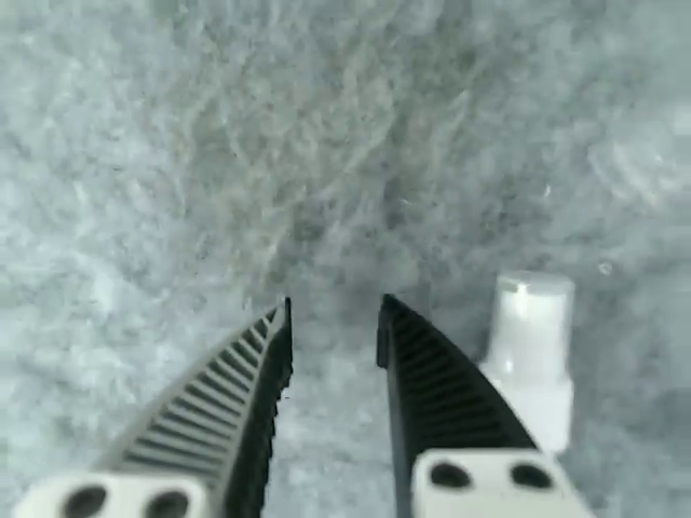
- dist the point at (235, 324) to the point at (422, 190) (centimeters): 5.9
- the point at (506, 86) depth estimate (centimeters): 10.7
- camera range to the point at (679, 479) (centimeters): 13.6
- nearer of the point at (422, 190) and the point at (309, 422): point at (422, 190)
